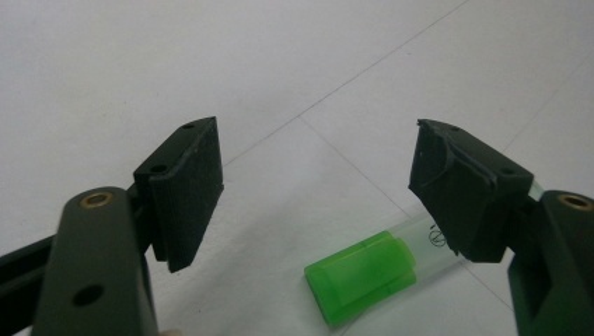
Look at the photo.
Question: I'm about to grab the green cap. How wide is it?
Answer: The width across the green cap works out to 23 mm.

Question: Length of the green cap (longest side)?
Answer: The overall length of the green cap works out to 44 mm.

Question: please estimate depth for the green cap
Answer: The green cap appears at a camera distance of 123 mm.

